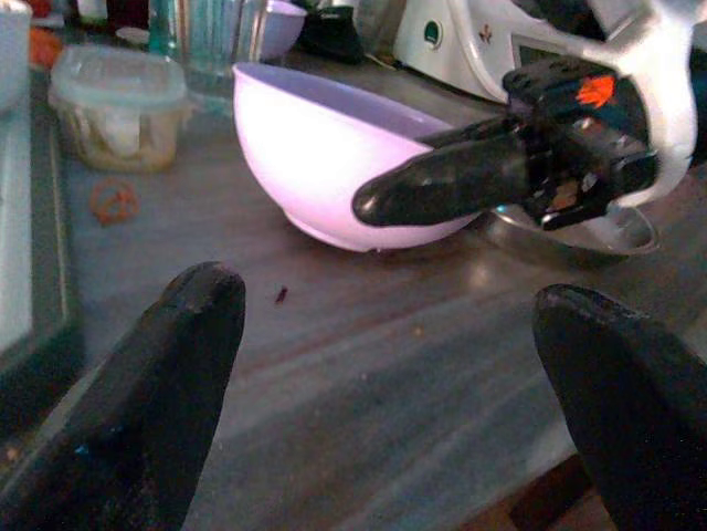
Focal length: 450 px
The lilac bowl @ (x=322, y=143) is at a depth of eighteen centimetres.
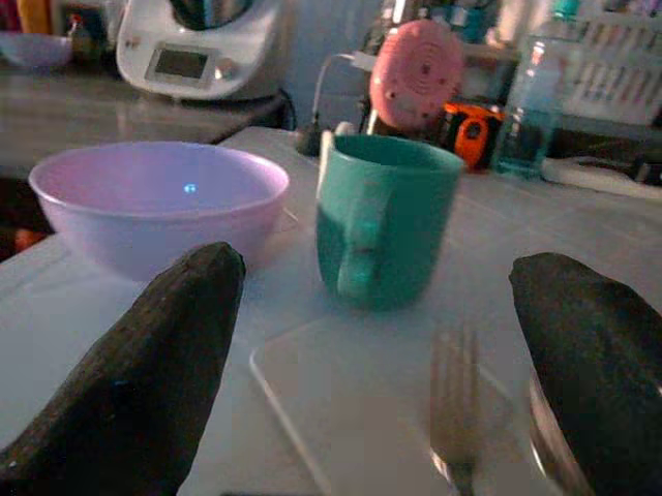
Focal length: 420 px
The fork @ (x=454, y=404) is at a depth of twenty centimetres.
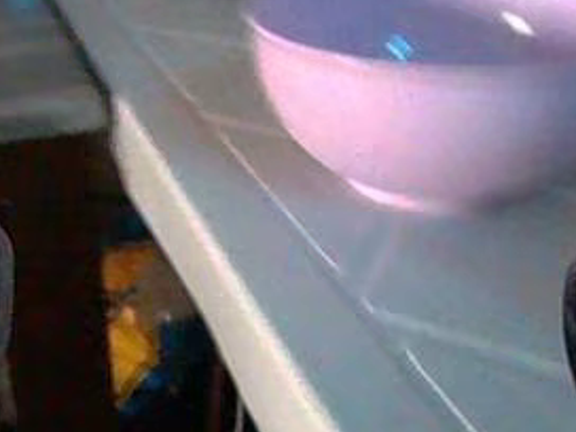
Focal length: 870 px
The spot at pixel (x=488, y=320) is at a depth of twenty-five centimetres.
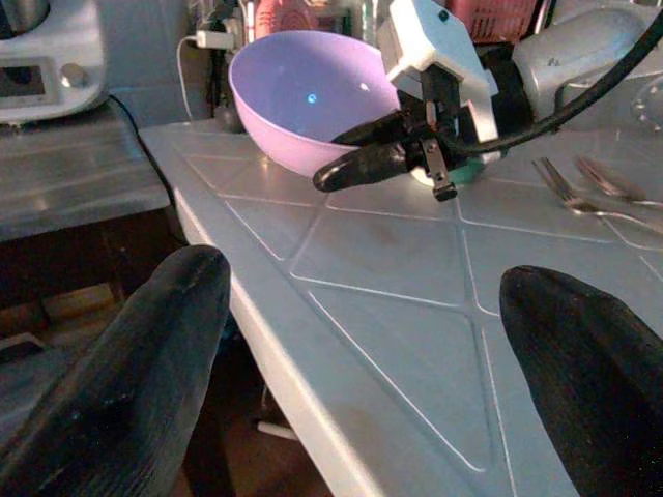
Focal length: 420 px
The fork @ (x=580, y=206) is at a depth of thirty-two centimetres.
